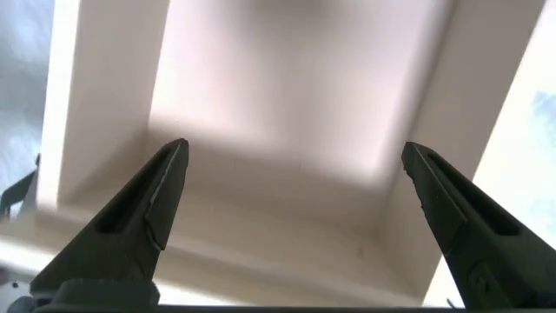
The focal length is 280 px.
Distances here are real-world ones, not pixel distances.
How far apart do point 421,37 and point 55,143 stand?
39.0 centimetres

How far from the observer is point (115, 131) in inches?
12.33

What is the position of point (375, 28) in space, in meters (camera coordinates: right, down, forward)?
(0.115, -0.147, 0.329)

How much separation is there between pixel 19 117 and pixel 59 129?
693 mm

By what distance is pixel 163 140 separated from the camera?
1.210 ft

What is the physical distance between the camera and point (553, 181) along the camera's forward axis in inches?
26.42

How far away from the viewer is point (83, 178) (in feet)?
0.914

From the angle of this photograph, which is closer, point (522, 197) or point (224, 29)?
point (224, 29)

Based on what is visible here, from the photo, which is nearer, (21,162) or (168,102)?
(168,102)

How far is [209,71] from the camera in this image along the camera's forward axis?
1.157ft

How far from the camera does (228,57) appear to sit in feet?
1.141

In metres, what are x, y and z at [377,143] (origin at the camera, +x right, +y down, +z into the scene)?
(0.127, -0.014, 0.357)

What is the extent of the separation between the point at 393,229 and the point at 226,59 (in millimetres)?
287

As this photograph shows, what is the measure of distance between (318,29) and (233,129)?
15.9 centimetres

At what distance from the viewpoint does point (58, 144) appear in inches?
9.69

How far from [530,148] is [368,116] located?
0.575 metres

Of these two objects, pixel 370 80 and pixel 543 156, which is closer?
pixel 370 80

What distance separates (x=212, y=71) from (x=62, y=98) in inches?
6.37

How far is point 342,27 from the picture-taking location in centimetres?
33.2

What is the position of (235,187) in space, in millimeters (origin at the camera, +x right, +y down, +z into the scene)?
(-55, 44, 379)

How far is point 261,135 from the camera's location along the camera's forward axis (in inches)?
14.37
